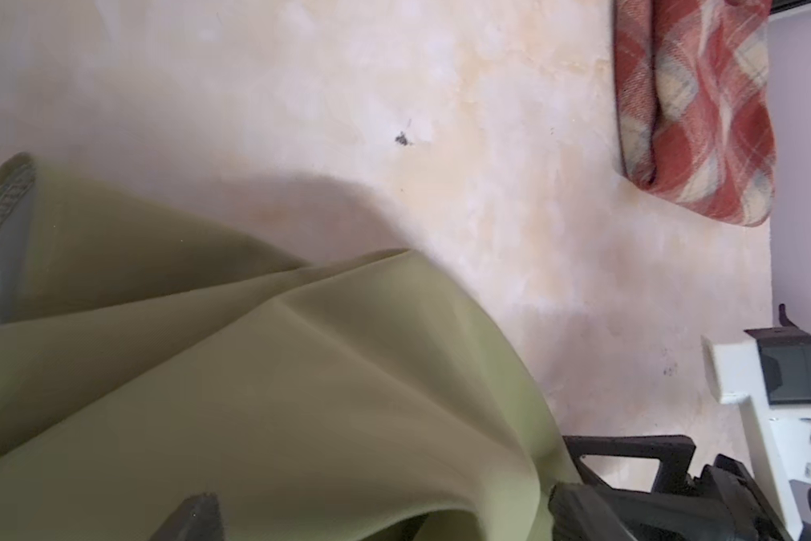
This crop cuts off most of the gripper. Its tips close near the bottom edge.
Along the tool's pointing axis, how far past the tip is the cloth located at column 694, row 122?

approx. 32.5 cm

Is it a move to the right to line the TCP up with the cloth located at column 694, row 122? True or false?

true

